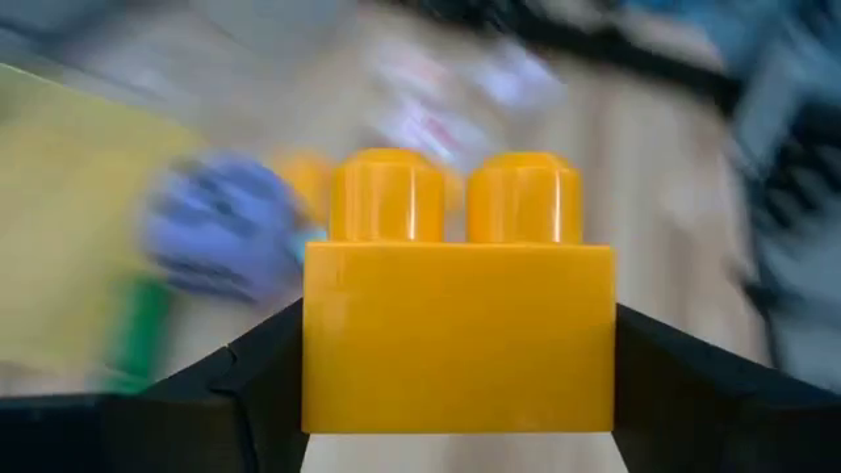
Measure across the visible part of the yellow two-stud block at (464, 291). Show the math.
Physical size ≈ 6.1 cm
Edges: (305, 291), (613, 291)
Size in the image = 613 - 305 = 308 px
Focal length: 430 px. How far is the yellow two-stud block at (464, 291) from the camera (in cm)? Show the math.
Distance from the camera = focal length · physical size / size in the image = 430 · 6.1 / 308 = 8.5 cm
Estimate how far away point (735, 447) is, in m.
0.060
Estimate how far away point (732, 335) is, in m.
0.364
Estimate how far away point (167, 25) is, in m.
0.517
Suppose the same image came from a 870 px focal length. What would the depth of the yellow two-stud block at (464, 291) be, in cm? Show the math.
Distance from the camera = focal length · physical size / size in the image = 870 · 6.1 / 308 = 17.2 cm
